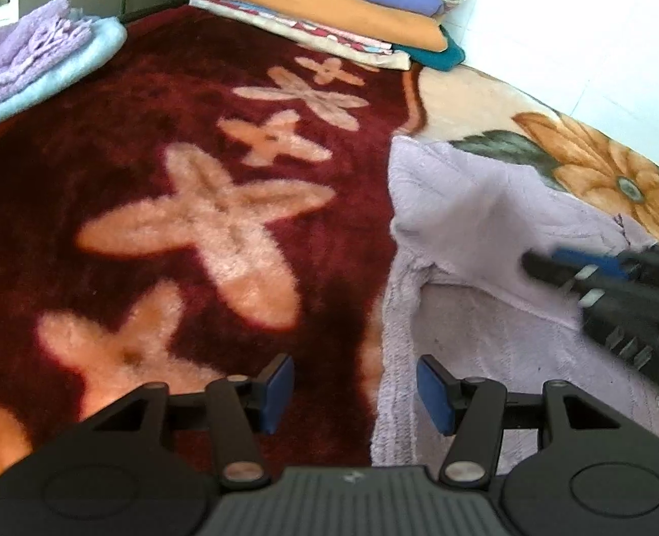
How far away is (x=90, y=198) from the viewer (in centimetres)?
20.5

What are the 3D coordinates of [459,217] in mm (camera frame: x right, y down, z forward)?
(101, -40, 281)

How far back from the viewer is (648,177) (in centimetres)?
55.9

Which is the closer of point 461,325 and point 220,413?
point 220,413

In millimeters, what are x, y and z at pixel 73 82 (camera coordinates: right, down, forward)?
(-247, -175, 267)

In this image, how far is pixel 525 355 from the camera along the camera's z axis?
0.206 meters

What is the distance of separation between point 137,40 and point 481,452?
499 mm

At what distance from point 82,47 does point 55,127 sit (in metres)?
0.116

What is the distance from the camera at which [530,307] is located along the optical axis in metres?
0.235

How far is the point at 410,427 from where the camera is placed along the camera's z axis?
157 millimetres

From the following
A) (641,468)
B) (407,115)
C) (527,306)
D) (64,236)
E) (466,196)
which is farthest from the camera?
(407,115)

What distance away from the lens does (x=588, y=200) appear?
0.461 metres

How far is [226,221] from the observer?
233 mm

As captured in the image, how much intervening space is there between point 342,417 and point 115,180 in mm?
205

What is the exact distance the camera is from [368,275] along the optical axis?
229 mm

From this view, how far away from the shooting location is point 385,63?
0.530 m

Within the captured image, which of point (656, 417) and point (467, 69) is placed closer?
point (656, 417)

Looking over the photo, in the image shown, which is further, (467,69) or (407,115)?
(467,69)

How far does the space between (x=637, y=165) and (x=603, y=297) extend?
0.720 meters

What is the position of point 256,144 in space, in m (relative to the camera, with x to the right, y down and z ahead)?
(-0.064, -0.106, 0.309)

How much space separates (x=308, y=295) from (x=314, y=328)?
0.069 ft

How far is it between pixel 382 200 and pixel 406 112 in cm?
24.7

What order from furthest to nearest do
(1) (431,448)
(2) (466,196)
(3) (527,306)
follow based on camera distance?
(2) (466,196)
(3) (527,306)
(1) (431,448)
